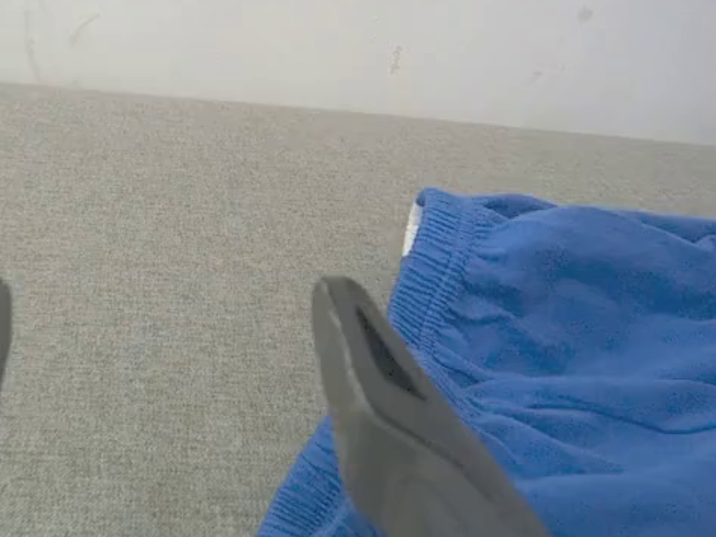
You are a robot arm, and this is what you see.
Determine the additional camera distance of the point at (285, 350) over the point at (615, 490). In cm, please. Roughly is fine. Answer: 5 centimeters
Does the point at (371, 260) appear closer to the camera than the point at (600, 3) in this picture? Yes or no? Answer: yes
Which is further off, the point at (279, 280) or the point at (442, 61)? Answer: the point at (442, 61)
